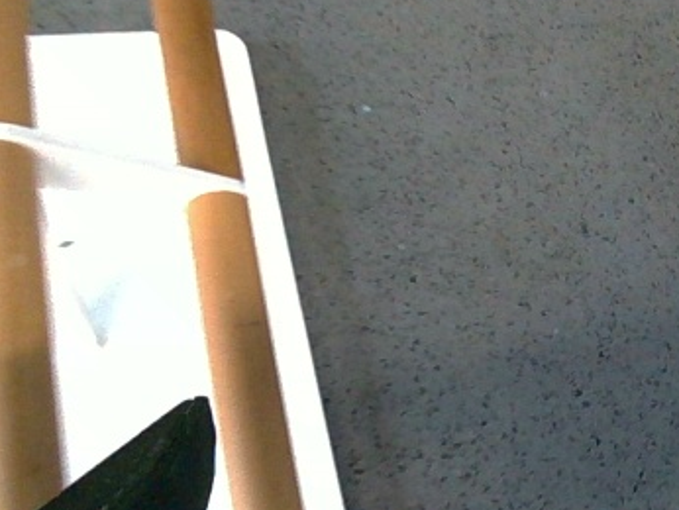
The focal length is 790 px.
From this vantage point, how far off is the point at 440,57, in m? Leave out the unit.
0.353
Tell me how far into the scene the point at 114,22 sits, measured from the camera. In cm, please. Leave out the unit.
33.1
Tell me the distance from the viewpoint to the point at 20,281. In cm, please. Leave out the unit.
14.4
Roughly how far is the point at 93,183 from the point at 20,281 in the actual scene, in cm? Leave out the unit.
2.9
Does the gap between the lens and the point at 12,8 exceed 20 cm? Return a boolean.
false
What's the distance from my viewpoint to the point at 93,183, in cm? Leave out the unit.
16.6
